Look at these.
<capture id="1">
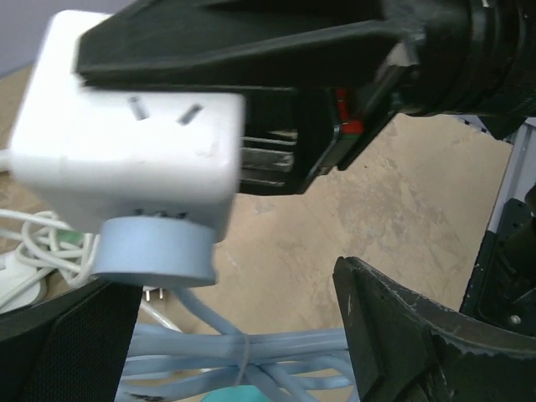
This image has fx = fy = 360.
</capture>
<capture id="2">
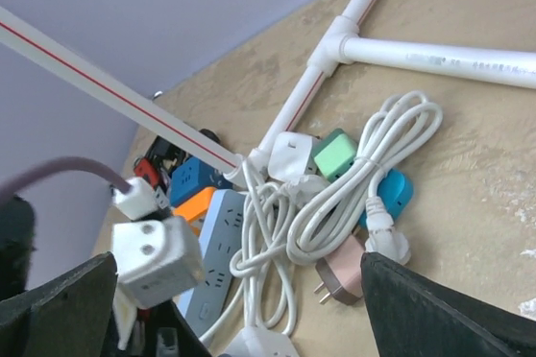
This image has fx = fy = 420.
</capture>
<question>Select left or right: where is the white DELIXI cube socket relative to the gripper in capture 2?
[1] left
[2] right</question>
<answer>[1]</answer>
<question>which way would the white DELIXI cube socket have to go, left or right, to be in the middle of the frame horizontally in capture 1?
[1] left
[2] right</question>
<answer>[2]</answer>
